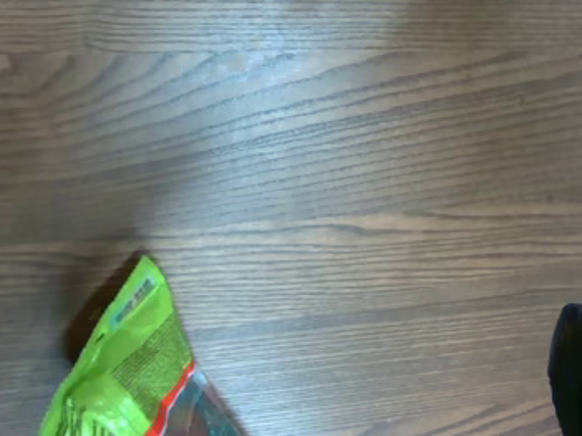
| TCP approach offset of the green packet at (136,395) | 5.5 in. |
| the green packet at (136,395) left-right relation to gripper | Left. |
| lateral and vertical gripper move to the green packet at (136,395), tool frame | 2.8 in left, 7.6 in down. |
